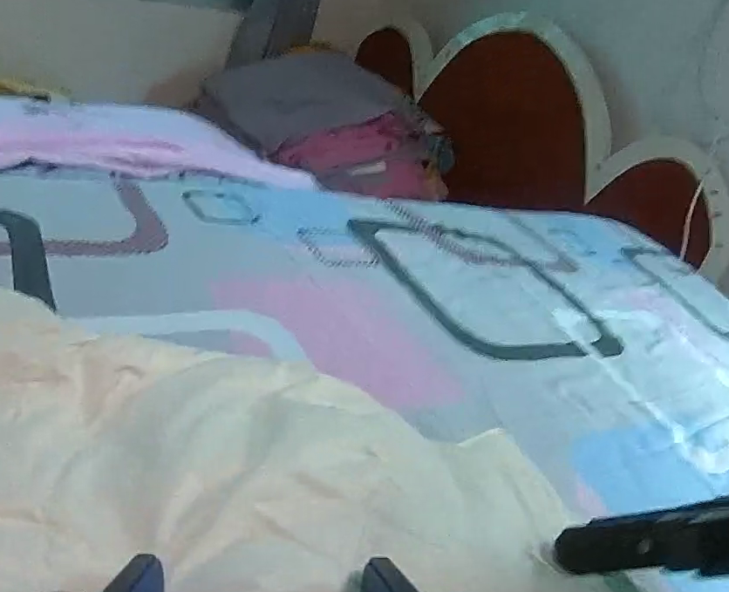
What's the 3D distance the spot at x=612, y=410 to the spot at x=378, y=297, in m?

0.21

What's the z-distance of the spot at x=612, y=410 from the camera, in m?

0.49

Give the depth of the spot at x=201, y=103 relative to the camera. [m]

1.85

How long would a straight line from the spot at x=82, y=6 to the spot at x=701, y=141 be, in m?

1.67

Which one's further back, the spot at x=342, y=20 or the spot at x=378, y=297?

spot at x=342, y=20

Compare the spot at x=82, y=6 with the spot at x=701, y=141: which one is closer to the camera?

spot at x=701, y=141

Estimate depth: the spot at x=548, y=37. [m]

1.64

